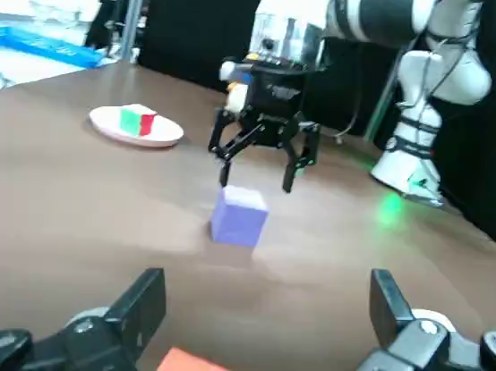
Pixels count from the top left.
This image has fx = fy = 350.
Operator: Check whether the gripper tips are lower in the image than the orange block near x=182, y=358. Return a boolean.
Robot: False.
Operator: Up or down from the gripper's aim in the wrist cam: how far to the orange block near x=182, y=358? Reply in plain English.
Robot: Moving 8.3 cm down aligns it.
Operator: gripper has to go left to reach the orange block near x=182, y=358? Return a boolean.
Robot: True
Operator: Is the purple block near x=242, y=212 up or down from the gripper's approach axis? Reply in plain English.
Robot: Move down.
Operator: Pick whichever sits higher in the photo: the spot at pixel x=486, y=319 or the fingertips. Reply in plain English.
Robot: In the photo, the fingertips appear higher than the spot at pixel x=486, y=319.
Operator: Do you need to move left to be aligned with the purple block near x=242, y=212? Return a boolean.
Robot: True
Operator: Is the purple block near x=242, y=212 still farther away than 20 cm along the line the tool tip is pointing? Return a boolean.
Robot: True
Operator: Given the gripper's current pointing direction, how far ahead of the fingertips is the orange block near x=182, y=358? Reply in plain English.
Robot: 5.3 cm from the fingertips.
